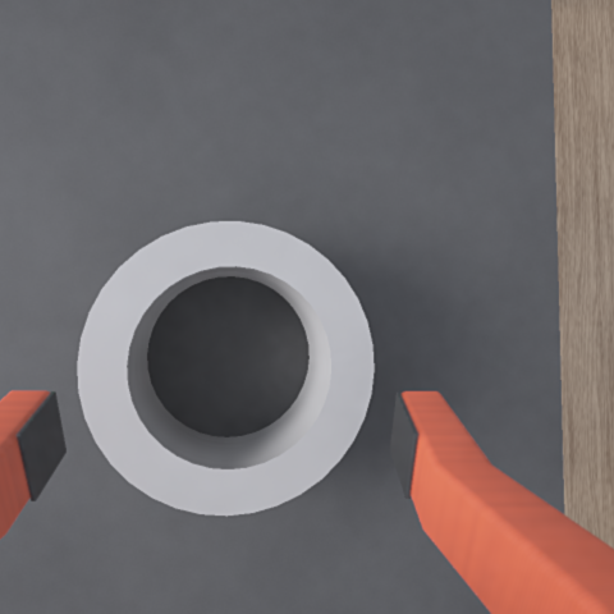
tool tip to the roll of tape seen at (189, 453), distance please Estimated at 3.6 inches.
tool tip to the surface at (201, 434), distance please Estimated at 5.0 inches.
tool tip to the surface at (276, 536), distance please Estimated at 5.9 inches.
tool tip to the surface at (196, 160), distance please Estimated at 6.2 inches.
